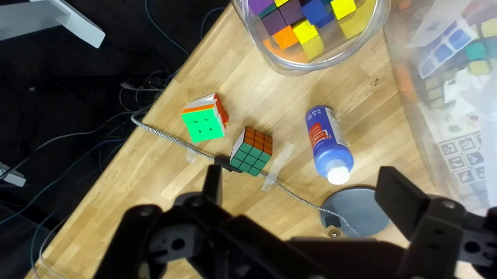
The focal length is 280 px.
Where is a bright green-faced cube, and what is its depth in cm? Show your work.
Position in the image: (204, 124)
Opposite edges: (197, 99), (214, 138)
Size in pixels = sqrt((214 - 197)**2 + (138 - 99)**2) = 43 px
Real size ~ 7.5 cm
Distance = focal length * real size / size in pixels = 280 * 7.5 / 43 = 48.8 cm
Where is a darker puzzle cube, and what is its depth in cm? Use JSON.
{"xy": [252, 151], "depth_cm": 47.5}
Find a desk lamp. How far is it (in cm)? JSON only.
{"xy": [363, 207], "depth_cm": 57.6}
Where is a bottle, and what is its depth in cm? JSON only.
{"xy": [328, 143], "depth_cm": 38.0}
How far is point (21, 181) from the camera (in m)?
1.54
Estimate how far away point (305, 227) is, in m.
0.65
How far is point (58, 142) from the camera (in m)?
1.44
